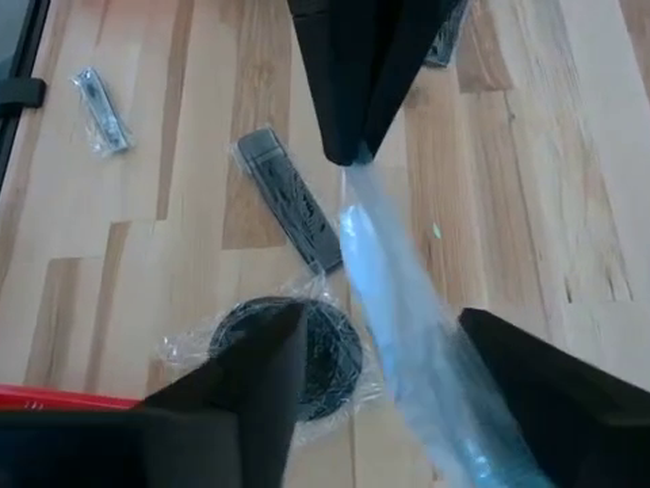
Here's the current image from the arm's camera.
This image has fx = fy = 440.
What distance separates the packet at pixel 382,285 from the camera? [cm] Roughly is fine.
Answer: 10
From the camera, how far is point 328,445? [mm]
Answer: 260
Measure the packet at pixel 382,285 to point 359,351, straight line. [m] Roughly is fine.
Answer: 0.18
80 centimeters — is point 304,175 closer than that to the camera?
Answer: yep
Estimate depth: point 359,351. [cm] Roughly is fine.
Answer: 27
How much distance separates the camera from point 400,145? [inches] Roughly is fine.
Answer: 13
